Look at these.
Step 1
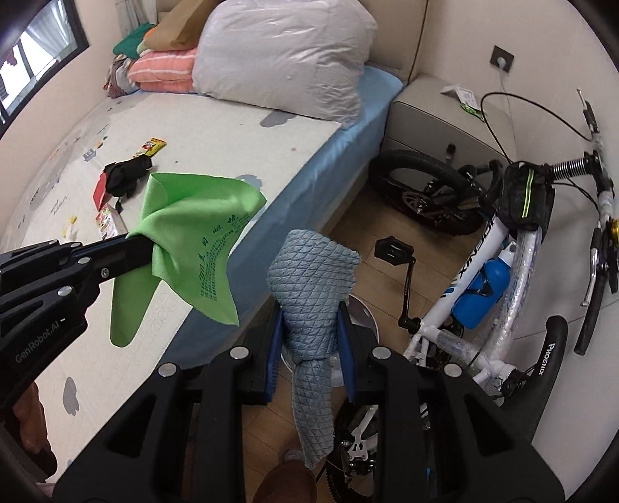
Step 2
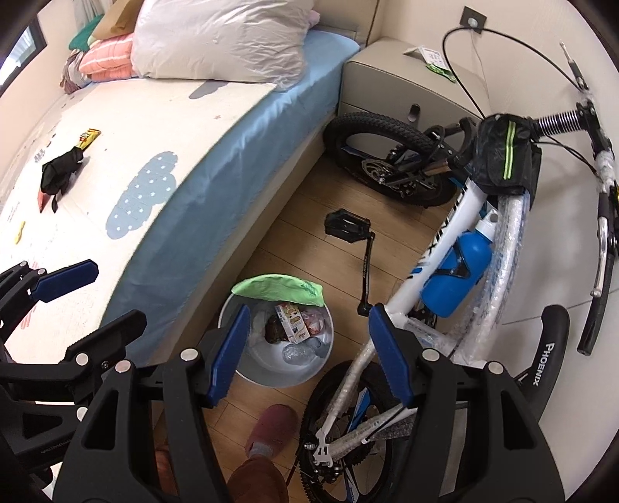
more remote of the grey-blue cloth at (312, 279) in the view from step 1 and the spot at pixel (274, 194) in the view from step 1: the spot at pixel (274, 194) in the view from step 1
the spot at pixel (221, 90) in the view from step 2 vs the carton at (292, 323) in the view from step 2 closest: the spot at pixel (221, 90) in the view from step 2
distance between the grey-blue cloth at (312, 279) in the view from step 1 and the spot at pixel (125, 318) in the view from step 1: 11.5 centimetres
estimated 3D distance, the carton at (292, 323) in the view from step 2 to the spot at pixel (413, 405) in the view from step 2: 58.2 centimetres
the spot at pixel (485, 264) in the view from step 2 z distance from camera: 29.2 centimetres
